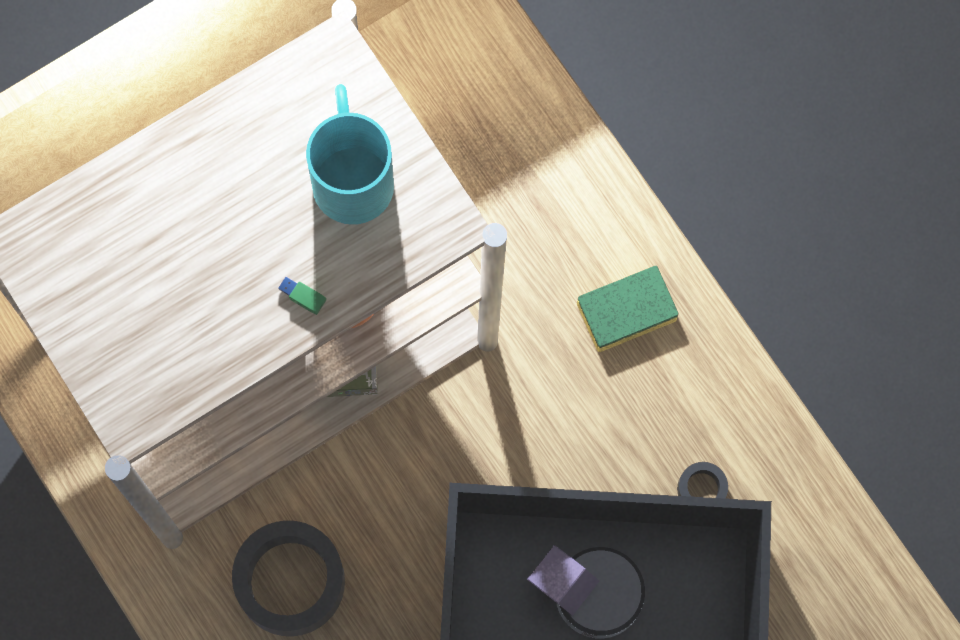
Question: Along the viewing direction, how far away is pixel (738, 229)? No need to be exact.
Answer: It's 3.1 m away.

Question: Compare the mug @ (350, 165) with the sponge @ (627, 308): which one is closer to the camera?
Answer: That would be the mug.

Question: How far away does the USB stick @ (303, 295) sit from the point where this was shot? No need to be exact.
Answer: Around 1.9 m.

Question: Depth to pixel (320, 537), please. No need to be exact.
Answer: 2.2 m, roughly.

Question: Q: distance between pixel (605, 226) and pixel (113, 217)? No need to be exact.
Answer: Approximately 0.6 m.

